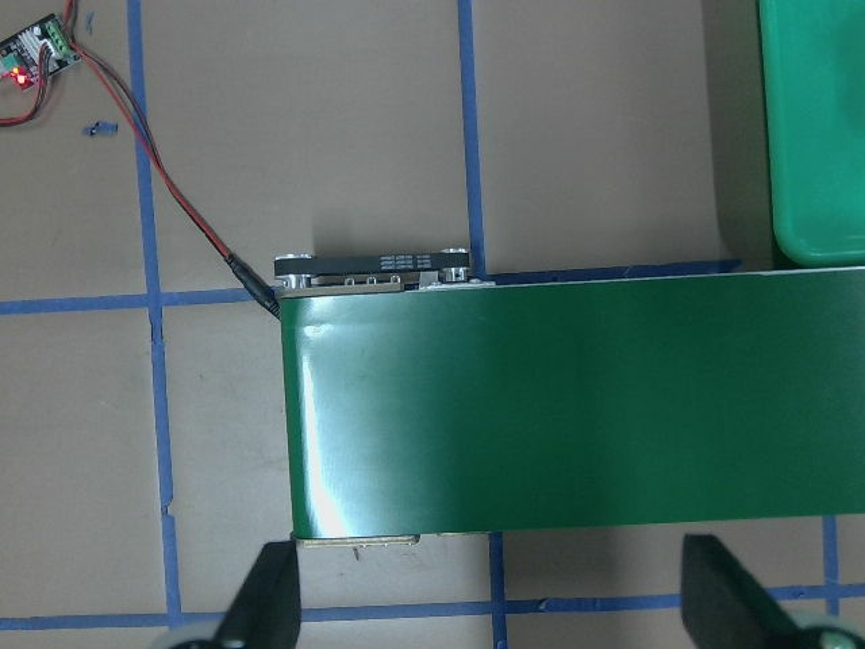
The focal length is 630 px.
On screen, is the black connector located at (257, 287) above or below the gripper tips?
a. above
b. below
a
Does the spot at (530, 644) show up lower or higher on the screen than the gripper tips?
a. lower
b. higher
a
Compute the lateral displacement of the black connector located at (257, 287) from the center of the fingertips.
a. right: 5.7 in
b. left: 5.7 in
b
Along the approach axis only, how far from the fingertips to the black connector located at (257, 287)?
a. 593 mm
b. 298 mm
b
